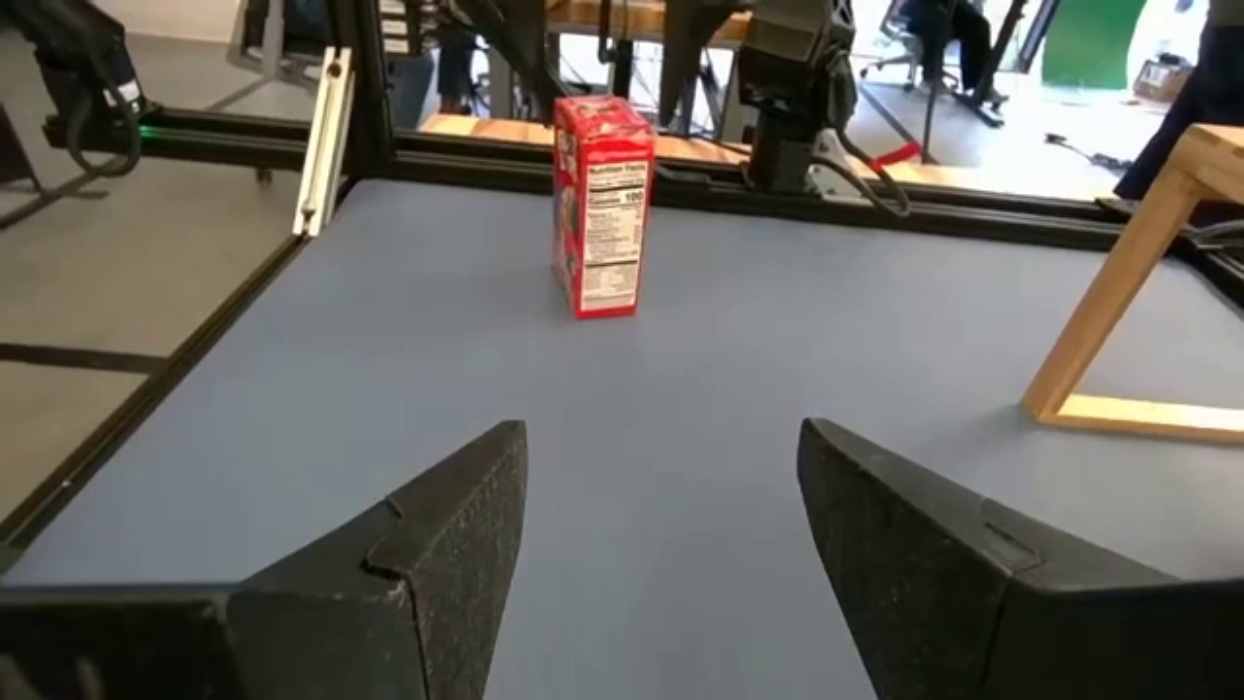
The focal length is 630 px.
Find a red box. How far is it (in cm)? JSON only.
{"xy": [607, 139], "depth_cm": 34.1}
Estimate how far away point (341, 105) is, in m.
0.49
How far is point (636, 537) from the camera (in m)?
0.28
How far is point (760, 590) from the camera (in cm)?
26.3
